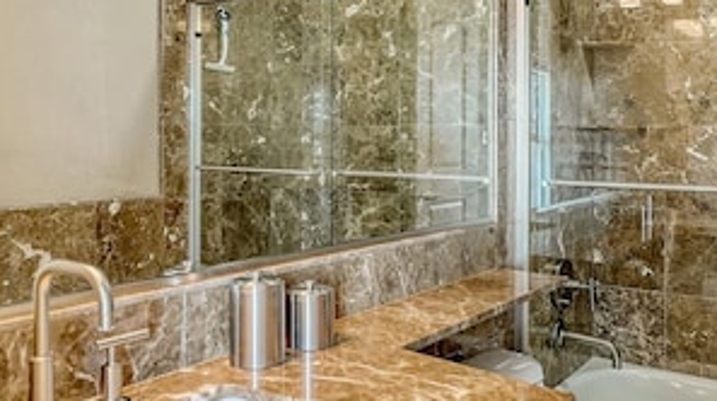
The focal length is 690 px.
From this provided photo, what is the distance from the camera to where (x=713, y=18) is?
2476mm

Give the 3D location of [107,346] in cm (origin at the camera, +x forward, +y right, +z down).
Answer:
(98, -34, 19)

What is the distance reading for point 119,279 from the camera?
109 cm

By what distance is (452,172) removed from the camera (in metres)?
1.98

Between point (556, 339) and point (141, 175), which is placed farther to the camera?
point (556, 339)

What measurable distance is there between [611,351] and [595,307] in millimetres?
180

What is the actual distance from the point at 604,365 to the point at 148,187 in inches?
81.7

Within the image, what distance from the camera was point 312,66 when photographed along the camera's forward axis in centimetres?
154

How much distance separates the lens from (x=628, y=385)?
8.38ft

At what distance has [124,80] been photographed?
1087mm

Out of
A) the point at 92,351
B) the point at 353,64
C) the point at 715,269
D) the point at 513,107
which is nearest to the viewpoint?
the point at 92,351

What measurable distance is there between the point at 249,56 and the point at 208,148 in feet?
0.70

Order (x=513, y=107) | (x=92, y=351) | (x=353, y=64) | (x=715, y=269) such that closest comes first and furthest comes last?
(x=92, y=351) < (x=353, y=64) < (x=513, y=107) < (x=715, y=269)

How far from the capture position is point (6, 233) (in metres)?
0.95

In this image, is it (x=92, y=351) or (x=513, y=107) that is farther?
(x=513, y=107)

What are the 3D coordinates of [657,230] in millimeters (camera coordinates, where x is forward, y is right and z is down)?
(2628, 1169, 112)

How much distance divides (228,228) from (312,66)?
1.48 ft

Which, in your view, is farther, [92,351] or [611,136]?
[611,136]

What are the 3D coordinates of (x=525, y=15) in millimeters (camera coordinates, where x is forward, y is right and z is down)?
(2054, 517, -574)

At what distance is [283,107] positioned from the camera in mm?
1455

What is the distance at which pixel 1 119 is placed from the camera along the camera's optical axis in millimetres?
940

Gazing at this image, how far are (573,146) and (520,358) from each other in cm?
92

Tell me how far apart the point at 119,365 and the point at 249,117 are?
54 centimetres
